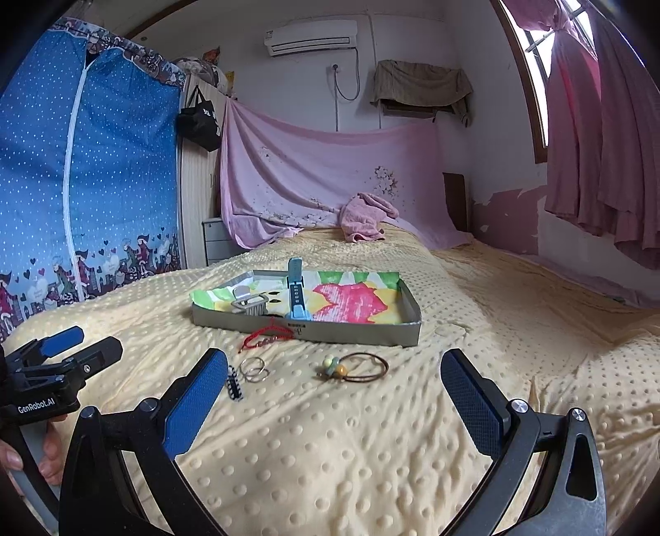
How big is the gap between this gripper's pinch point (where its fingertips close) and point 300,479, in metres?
0.109

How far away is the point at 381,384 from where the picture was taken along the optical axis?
0.239m

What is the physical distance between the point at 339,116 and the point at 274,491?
214.8 centimetres

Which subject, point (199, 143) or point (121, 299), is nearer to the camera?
point (121, 299)

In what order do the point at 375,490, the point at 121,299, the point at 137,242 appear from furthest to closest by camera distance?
the point at 137,242
the point at 121,299
the point at 375,490

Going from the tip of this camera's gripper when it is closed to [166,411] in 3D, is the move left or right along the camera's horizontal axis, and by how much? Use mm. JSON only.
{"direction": "left", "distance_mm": 52}

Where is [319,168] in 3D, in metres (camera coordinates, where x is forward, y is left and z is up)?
(1.754, 0.089, 0.808)

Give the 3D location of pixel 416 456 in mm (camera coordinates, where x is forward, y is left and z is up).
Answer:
(162, -69, -146)

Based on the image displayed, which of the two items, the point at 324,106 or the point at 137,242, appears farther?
the point at 324,106

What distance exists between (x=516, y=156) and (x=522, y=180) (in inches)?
6.04

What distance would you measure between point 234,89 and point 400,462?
8.518ft

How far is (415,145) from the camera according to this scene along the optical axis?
1.693 m

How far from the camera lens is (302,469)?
14.5 cm

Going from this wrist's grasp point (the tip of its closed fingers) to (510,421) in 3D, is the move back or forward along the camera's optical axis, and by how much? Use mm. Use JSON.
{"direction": "back", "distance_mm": 76}

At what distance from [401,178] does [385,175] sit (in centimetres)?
12.2

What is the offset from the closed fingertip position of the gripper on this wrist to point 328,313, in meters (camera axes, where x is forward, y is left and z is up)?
(0.303, 0.007, -0.024)

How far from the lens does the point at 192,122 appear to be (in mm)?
1077

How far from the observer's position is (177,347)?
0.289 meters

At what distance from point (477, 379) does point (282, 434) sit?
16.7cm

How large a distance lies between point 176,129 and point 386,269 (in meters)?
1.414

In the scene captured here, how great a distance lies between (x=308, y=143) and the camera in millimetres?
1742

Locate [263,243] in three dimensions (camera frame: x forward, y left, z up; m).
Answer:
(1.490, 0.415, 0.210)

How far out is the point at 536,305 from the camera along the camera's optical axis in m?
0.539

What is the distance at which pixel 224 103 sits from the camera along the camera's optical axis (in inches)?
62.82

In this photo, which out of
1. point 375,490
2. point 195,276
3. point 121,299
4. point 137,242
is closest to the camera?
point 375,490

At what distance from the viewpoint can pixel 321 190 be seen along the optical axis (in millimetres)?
1710

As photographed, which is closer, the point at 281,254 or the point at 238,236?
the point at 281,254
